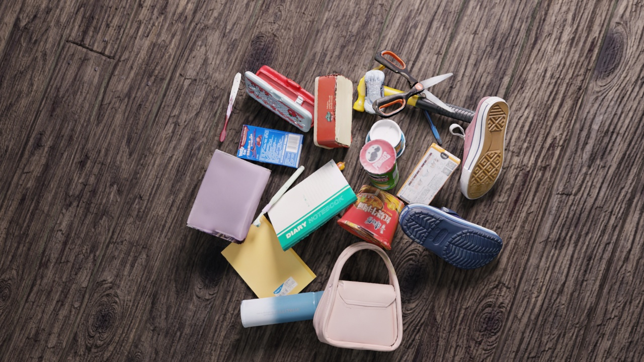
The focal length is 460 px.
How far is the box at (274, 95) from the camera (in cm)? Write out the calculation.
Opposite edges: (244, 72), (313, 118)
Real size across the view ≈ 20.2 cm
Size in the image = sqrt((313 - 244)^2 + (118 - 72)^2) = 83 px
Distance = focal length * real size / size in the image = 460 * 20.2 / 83 = 112.0 cm
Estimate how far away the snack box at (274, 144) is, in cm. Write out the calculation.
Opposite edges: (239, 140), (300, 151)
Real size across the view ≈ 15.6 cm
Size in the image = sqrt((300 - 239)^2 + (151 - 140)^2) = 62 px
Distance = focal length * real size / size in the image = 460 * 15.6 / 62 = 115.7 cm
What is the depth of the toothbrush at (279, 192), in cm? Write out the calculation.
Opposite edges: (302, 165), (254, 225)
Real size across the view ≈ 18.8 cm
Size in the image = sqrt((302 - 254)^2 + (225 - 165)^2) = 77 px
Distance = focal length * real size / size in the image = 460 * 18.8 / 77 = 112.3 cm
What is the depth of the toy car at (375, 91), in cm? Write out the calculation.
Opposite edges: (374, 69), (374, 114)
Real size across the view ≈ 10.5 cm
Size in the image = 114 - 69 = 45 px
Distance = focal length * real size / size in the image = 460 * 10.5 / 45 = 107.3 cm
